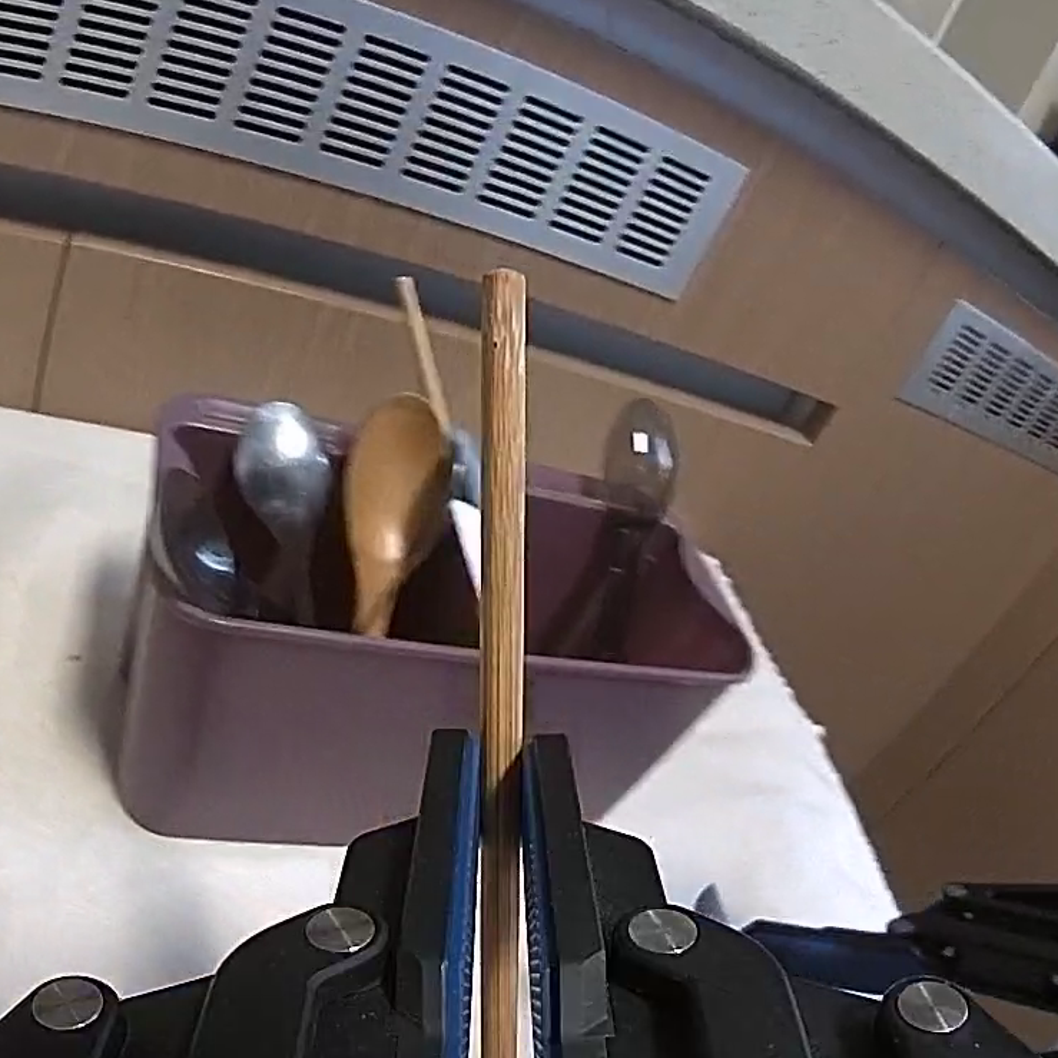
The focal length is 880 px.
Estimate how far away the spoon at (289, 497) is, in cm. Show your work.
Real span ≈ 5.7 cm
Edge pixels: (266, 404), (312, 588)
Span in the image = √((312 − 266)² + (588 − 404)²) = 190 px
Distance = focal length × real span / span in the image = 880 × 5.7 / 190 = 26.4 cm
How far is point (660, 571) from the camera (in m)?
0.316
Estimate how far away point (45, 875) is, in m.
0.221
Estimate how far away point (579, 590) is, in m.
0.328
